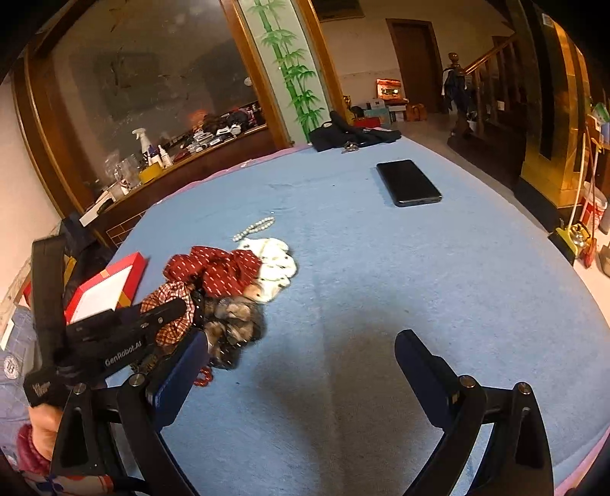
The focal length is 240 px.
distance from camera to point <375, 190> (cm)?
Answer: 37.1 centimetres
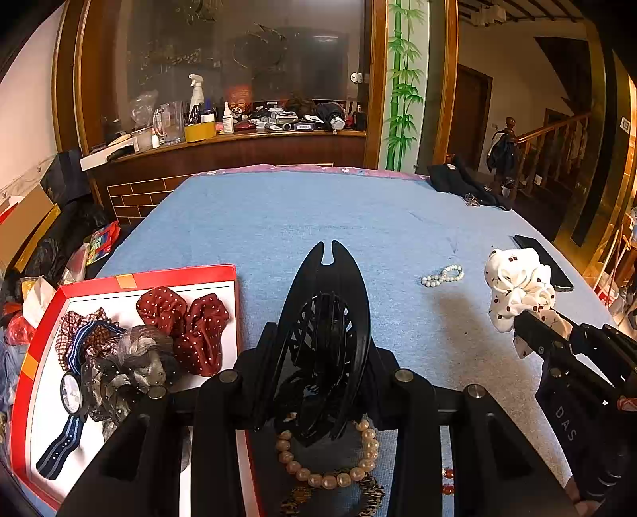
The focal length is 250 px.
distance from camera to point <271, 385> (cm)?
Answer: 8.2 centimetres
